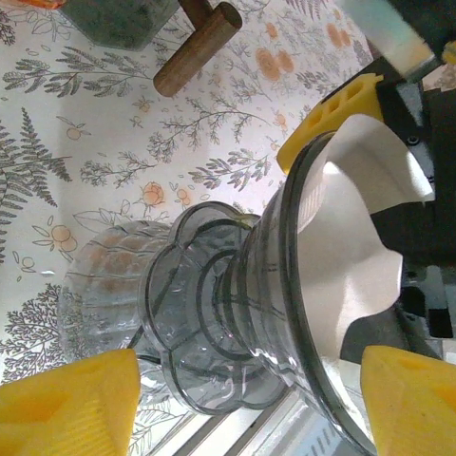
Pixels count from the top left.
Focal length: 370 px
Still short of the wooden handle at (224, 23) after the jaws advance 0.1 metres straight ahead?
Yes
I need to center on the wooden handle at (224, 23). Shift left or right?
Left, no doubt.
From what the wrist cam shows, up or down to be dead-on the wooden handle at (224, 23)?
Up from the camera's view.
